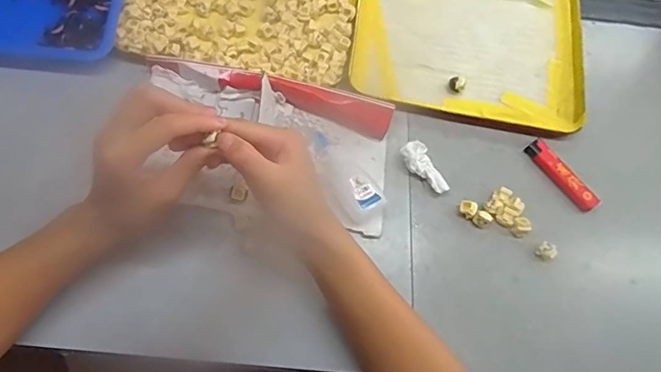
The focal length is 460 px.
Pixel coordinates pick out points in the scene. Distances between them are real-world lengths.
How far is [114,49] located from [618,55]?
52.9 cm

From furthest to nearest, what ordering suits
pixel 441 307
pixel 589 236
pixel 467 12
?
1. pixel 467 12
2. pixel 589 236
3. pixel 441 307

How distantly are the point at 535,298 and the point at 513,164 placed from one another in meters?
0.124

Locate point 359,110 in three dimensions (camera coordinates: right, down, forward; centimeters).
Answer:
(2.5, -7.1, 43.5)

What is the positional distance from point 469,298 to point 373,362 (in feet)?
0.364

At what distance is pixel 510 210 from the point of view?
1.458 feet

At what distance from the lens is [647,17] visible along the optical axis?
1.848ft

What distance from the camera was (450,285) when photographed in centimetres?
42.5

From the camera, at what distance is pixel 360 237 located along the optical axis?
0.418 metres

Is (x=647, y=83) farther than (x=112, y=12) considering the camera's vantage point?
Yes

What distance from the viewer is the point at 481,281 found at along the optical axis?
0.432m

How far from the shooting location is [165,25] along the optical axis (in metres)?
0.437

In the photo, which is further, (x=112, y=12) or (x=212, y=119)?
(x=112, y=12)

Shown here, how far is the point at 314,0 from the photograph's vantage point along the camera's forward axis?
0.474 meters

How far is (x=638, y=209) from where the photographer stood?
0.476 meters

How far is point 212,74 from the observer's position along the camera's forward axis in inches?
16.32

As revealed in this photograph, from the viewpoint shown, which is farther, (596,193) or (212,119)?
(596,193)

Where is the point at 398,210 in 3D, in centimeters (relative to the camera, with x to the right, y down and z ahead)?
(5.9, 2.2, 43.4)

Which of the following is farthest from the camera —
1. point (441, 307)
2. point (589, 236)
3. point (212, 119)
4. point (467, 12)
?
point (467, 12)

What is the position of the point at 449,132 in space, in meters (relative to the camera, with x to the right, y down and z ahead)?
(0.114, -0.054, 0.468)

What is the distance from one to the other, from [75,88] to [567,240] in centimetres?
48.0

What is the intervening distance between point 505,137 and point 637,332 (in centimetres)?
20.0

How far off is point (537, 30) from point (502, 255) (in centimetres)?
25.0
